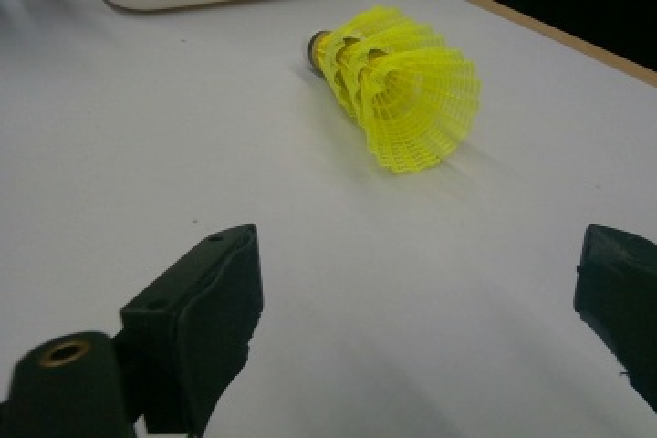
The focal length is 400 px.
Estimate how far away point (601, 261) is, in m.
0.087
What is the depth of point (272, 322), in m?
0.145
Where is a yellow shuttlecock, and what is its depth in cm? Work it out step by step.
Position in the image: (402, 79)
Endpoints: (351, 116), (450, 48)
Span in pixels = sqrt((450 - 351)^2 + (116 - 48)^2) = 120 px
Physical span ≈ 6.1 cm
Depth = focal length * physical span / span in pixels = 400 * 6.1 / 120 = 20.3 cm
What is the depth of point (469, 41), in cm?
35.4
